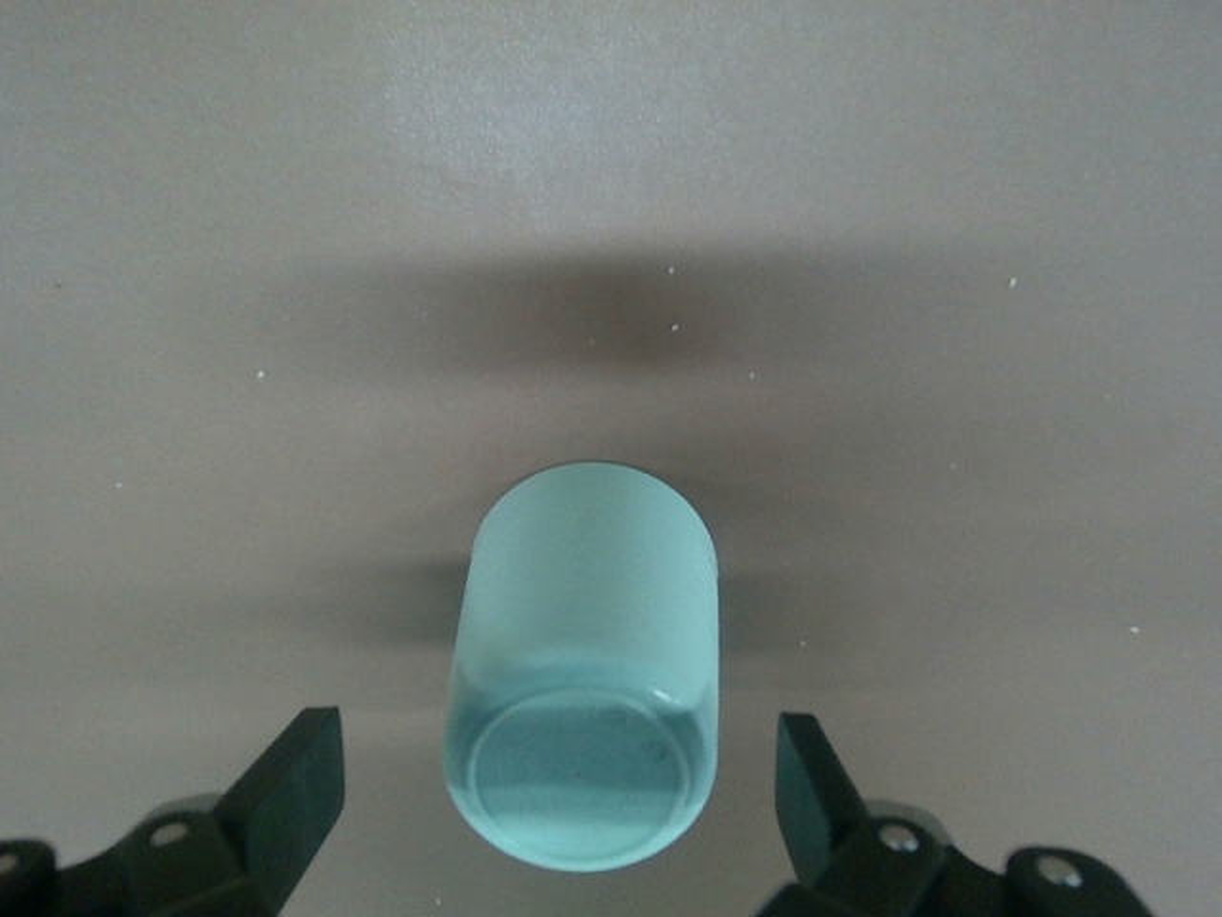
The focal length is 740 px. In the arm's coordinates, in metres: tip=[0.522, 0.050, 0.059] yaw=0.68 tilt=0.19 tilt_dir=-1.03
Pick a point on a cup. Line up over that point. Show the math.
Cup: pixel (583, 679)
Where the gripper would land: (566, 730)
Offset right in the picture ≈ 0.005 m
Offset up in the picture ≈ 0.027 m
Picture right, in the arm's axes = (cos(yaw), sin(yaw)) = (cos(0.68), sin(0.68)) = (0.778, 0.629)
Picture up, in the arm's axes = (-sin(yaw), cos(yaw)) = (-0.629, 0.778)
Move = offset right · picture right + offset up · picture up = 0.005 · (0.778, 0.629) + 0.027 · (-0.629, 0.778) = (-0.013, 0.024) m
Target = tip + move = (0.522, 0.050) + (-0.013, 0.024) = (0.509, 0.074) m
Distance to move = √((-0.013)² + 0.024²) = 0.027 m
Lined up before the move (within 0.02 m)? 0.027 ≥ 0.02, so no
